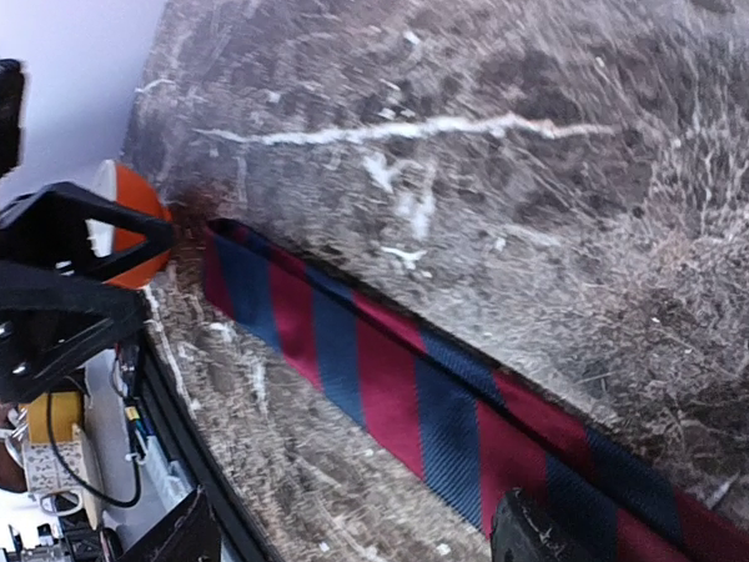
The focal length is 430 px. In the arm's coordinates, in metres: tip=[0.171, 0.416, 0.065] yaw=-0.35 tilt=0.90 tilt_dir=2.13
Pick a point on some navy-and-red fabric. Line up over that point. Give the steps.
Navy-and-red fabric: pixel (456, 417)
Where the gripper would land: (450, 472)
Error right in the image ≈ 0.001 m
Error up in the image ≈ 0.017 m
Image right, in the arm's axes = (cos(yaw), sin(yaw)) = (cos(-0.35), sin(-0.35)) = (0.939, -0.343)
Image up, in the arm's axes = (-sin(yaw), cos(yaw)) = (0.343, 0.939)
Move = error right × image right + error up × image up = 0.001 × (0.939, -0.343) + 0.017 × (0.343, 0.939) = (0.007, 0.016) m
Goal = tip + move = (0.171, 0.416) + (0.007, 0.016) = (0.178, 0.432) m
Distance to move = √(0.007² + 0.016²) = 0.017 m
Lined up before the move (within 0.02 m)? 0.017 < 0.02, so yes
